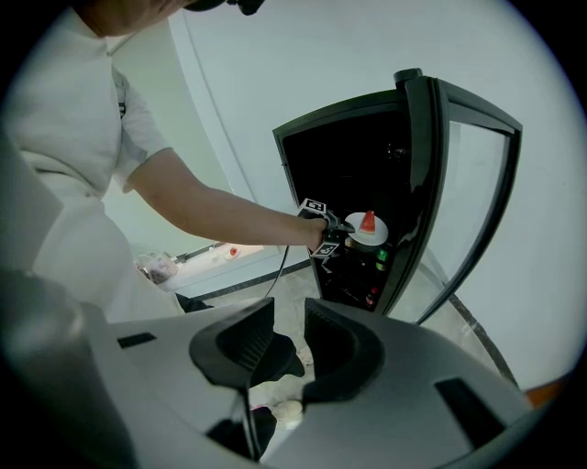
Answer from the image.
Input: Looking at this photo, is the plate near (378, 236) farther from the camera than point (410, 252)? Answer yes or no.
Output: yes
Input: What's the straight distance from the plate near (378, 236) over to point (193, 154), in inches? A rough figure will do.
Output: roughly 44 inches
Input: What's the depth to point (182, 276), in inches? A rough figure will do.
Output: roughly 43 inches
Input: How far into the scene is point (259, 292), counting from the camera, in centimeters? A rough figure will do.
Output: roughly 122 centimeters
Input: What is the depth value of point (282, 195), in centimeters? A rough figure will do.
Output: roughly 89 centimeters
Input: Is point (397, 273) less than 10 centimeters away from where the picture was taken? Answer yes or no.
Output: no
